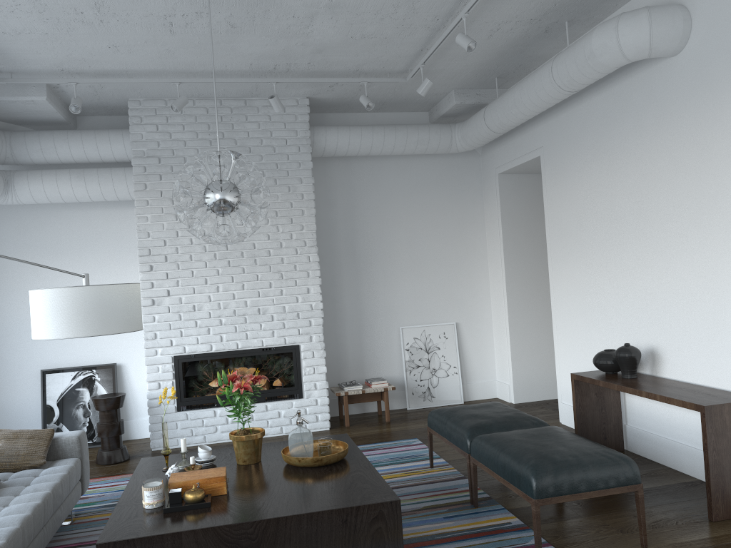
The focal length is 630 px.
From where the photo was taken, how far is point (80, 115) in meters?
6.23

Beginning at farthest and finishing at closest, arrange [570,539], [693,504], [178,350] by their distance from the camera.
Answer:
[178,350], [693,504], [570,539]

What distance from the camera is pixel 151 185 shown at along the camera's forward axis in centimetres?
580

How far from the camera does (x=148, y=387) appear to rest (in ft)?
18.8

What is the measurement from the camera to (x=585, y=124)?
5047 mm

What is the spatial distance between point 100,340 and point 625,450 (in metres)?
4.85

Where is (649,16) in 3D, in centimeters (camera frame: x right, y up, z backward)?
(173, 157, -385)

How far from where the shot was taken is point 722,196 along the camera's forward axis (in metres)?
3.71

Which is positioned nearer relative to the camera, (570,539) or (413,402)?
(570,539)

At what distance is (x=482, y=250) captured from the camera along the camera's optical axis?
709 centimetres

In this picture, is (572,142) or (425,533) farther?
(572,142)

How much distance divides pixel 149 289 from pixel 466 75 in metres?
3.50

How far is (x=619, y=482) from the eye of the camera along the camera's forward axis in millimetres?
3095

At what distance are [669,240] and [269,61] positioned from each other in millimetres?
3285

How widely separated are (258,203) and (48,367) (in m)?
3.80

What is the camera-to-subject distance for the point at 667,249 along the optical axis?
420 centimetres

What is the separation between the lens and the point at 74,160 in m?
5.85

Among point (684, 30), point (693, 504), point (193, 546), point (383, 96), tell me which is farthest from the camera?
point (383, 96)

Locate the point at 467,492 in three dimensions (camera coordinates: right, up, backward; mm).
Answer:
(650, -1399, -4048)

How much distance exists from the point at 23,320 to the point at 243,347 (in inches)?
85.3

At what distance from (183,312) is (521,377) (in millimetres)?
3535

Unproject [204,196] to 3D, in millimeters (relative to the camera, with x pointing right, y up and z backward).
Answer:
(-922, 443, -3624)

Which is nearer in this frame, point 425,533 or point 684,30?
point 425,533
